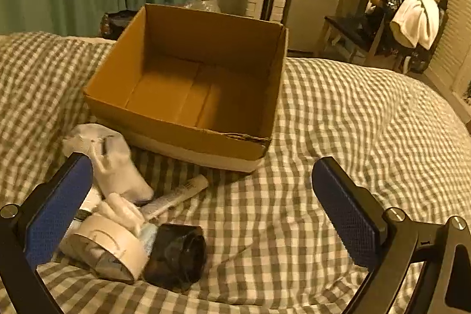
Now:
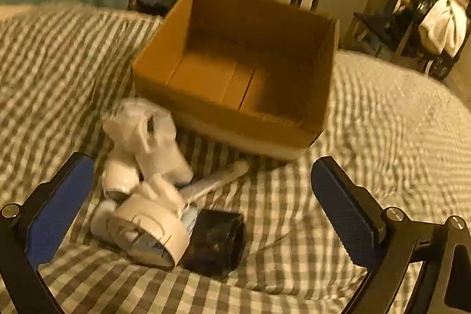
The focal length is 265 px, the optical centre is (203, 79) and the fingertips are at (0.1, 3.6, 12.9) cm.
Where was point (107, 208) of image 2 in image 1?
[73, 226]
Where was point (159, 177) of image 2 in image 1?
[116, 196]
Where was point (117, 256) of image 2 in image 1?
[85, 272]
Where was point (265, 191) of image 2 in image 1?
[224, 204]
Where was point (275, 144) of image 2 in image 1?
[229, 157]
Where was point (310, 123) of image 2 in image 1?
[262, 134]
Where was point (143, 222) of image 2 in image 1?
[98, 238]
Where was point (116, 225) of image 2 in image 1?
[79, 242]
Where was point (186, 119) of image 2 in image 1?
[142, 139]
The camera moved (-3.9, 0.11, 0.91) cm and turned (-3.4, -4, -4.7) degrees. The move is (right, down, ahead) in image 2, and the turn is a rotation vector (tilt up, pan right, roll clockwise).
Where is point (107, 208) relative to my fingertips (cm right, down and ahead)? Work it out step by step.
Same point in image 1: (73, 226)
Lens distortion: too large to triangulate
Estimated depth ≈ 26.0 cm
Right of the camera ≈ -10.9 cm
Down from the camera ≈ 14.6 cm
Offset = (right, down, depth) − fingertips = (-10.9, 14.6, 26.0) − (0.1, 3.6, 12.9) = (-11.0, 11.0, 13.1) cm
If I closed now, would that point be between the fingertips? no
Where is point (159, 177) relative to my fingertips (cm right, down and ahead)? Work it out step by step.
Same point in image 1: (116, 196)
Lens distortion: too large to triangulate
Estimated depth ≈ 26.6 cm
Right of the camera ≈ -4.8 cm
Down from the camera ≈ 10.4 cm
Offset = (right, down, depth) − fingertips = (-4.8, 10.4, 26.6) − (0.1, 3.6, 12.9) = (-4.9, 6.8, 13.7) cm
If I closed now, would that point be between the fingertips? no
